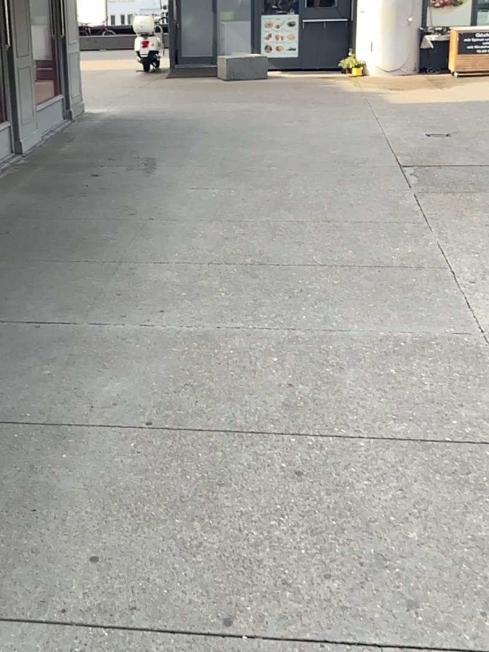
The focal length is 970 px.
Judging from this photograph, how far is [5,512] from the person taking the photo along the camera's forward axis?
287cm

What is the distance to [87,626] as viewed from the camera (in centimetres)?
238

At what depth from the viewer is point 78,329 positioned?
4413 mm

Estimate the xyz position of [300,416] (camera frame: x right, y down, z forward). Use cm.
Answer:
(20, 33, 356)

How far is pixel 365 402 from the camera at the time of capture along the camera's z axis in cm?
368

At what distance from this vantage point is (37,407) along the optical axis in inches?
142

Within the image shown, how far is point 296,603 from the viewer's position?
8.17ft

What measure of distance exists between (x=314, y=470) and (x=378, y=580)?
0.61 meters

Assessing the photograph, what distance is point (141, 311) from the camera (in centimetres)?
466

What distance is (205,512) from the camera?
2906 mm

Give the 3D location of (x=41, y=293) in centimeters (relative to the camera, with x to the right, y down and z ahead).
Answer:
(-104, -16, 493)

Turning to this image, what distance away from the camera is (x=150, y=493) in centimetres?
300

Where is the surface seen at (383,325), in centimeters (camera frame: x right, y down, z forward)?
(63, 0, 451)
